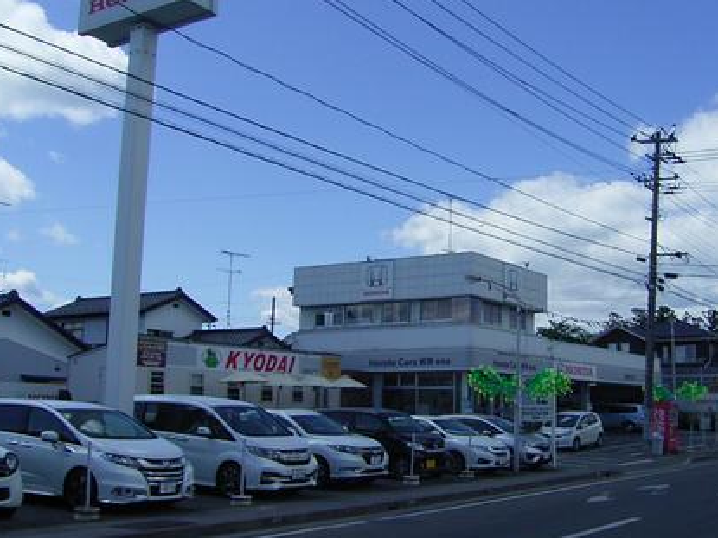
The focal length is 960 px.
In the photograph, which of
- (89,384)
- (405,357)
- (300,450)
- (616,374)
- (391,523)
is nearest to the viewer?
(391,523)

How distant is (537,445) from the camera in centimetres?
2704

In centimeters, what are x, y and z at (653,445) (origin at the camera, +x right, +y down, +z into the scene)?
(1078, 648, 3463)

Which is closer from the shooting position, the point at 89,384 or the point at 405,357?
the point at 89,384

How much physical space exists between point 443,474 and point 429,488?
3.78m

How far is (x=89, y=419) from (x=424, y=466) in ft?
28.6

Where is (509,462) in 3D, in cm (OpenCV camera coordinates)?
(398, 512, 2522)

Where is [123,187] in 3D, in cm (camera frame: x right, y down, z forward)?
(-559, -194, 2322)

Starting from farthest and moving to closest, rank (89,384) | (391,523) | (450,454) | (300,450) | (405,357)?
(405,357) > (89,384) > (450,454) > (300,450) > (391,523)

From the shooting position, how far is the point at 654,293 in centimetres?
3655

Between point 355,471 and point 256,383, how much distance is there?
50.3 feet

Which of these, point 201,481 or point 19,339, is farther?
point 19,339

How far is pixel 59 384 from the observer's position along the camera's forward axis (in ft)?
117

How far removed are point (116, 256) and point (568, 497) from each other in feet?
38.7

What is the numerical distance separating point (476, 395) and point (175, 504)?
2532cm

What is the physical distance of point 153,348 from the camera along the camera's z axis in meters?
32.2

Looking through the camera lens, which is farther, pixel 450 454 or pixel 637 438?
pixel 637 438

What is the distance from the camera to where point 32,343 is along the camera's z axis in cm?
3632

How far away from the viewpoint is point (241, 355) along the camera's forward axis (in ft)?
116

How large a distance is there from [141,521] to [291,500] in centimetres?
416

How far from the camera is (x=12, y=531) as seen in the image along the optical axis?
12859mm

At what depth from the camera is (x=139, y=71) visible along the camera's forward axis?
2337cm

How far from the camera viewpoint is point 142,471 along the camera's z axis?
1502 cm
